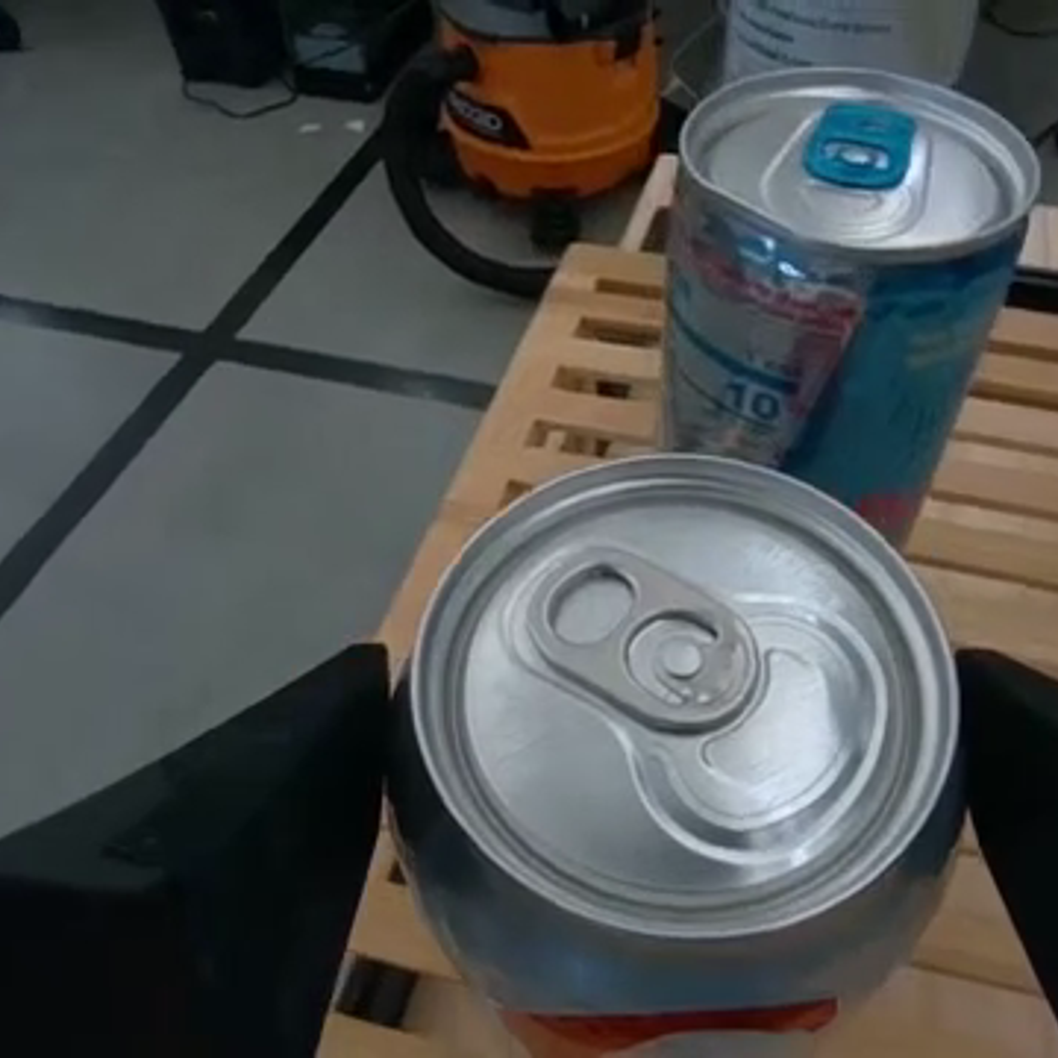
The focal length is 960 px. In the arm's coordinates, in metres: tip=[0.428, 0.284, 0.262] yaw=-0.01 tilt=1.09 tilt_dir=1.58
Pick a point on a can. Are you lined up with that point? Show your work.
Can: at (677, 736)
Spot straight below the gripper: (696, 703)
Offset right in the image ≈ -0.003 m
Offset up in the image ≈ -0.012 m
Image right, in the arm's axes = (cos(yaw), sin(yaw)) = (cos(-0.01), sin(-0.01)) = (1.000, -0.010)
Image up, in the arm's axes = (-sin(yaw), cos(yaw)) = (0.010, 1.000)
Move = offset right × image right + offset up × image up = -0.003 × (1.000, -0.010) + (-0.012) × (0.010, 1.000) = (-0.003, -0.012) m
New position = tip + move = (0.428, 0.284) + (-0.003, -0.012) = (0.425, 0.272) m
Length of the move = √((-0.003)² + (-0.012)²) = 0.012 m
Lined up (within 0.02 m)? 0.012 < 0.02, so yes
